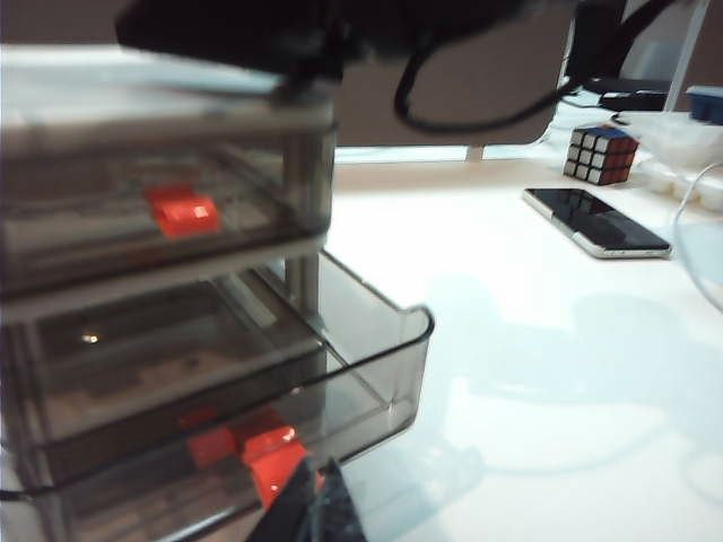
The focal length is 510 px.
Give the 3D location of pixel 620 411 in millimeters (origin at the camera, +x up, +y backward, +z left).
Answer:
(-75, -279, -135)

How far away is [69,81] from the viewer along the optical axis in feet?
0.62

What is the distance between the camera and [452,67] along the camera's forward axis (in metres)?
0.63

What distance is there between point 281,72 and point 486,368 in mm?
206

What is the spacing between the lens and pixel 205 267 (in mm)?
184

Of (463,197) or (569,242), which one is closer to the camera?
(569,242)

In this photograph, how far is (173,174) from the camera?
0.546 ft

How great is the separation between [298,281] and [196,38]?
0.323ft

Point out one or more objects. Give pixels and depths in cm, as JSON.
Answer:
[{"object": "worktop", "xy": [542, 340], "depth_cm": 33.6}]

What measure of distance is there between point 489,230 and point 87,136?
0.41 meters

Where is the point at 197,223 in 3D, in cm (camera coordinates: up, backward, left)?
(1.7, -17.3, 5.9)

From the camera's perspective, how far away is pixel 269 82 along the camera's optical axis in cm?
20.3

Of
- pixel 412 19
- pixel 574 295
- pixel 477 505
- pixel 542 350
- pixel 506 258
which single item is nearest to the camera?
pixel 412 19

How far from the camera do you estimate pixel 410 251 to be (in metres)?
0.45

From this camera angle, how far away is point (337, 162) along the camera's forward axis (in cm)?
68.9

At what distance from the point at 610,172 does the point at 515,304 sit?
13.98 inches

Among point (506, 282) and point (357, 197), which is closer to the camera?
point (506, 282)

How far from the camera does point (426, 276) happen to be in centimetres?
41.1
